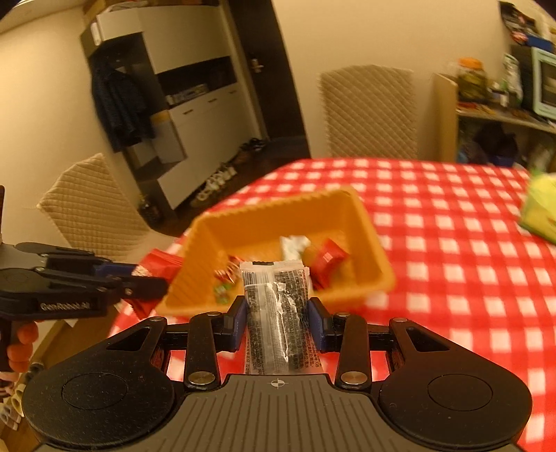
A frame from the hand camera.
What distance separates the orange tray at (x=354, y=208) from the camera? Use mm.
That's 363 mm.
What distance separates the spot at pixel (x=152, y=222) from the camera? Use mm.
That's 2185 mm.
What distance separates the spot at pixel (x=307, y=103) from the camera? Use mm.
That's 1282 mm.
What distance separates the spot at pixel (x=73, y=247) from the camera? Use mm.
That's 968 mm.
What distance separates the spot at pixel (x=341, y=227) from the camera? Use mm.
That's 416 mm.
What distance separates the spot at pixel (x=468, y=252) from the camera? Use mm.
That's 311 mm.
